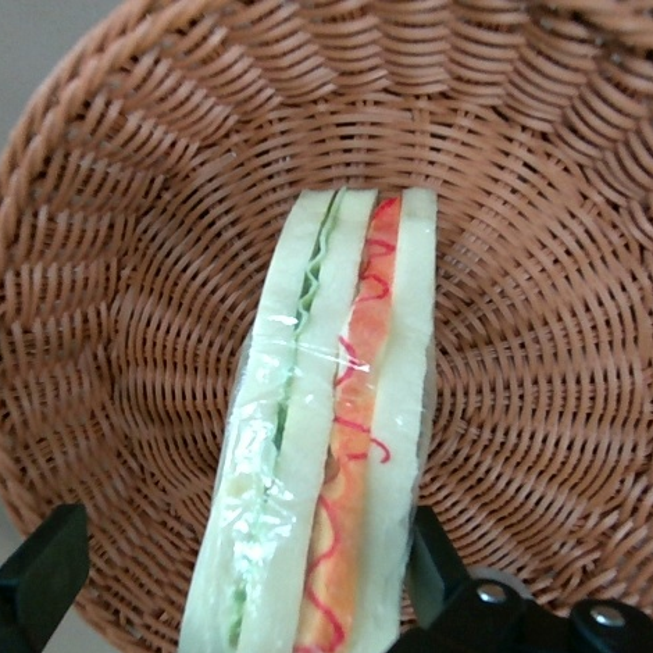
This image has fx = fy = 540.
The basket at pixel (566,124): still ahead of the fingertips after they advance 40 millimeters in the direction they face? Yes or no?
No.

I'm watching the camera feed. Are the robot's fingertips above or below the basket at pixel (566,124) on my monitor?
Below.

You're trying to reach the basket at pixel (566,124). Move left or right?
Right.

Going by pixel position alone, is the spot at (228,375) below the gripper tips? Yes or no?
No.

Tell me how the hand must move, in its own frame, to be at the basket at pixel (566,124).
101 millimeters to the right, 119 millimeters up and 27 millimeters forward.

